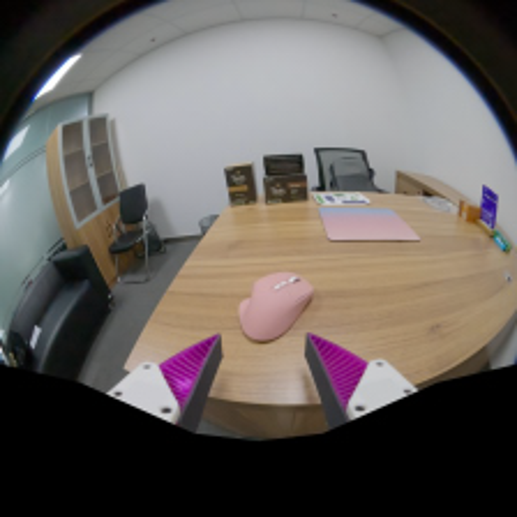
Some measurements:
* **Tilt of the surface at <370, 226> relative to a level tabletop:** 1 deg
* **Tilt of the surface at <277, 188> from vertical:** 2 deg
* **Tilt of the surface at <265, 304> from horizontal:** 21 deg
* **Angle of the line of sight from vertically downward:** 57 deg
